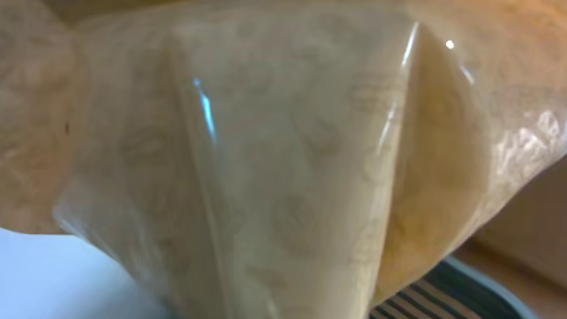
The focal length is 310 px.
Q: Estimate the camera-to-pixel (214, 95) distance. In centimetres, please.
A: 7.8
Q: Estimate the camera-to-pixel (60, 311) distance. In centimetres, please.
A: 33.9
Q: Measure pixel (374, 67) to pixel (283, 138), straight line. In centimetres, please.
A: 3.0
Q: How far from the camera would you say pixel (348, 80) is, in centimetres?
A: 7.9
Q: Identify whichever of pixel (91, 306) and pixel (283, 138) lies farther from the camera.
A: pixel (91, 306)
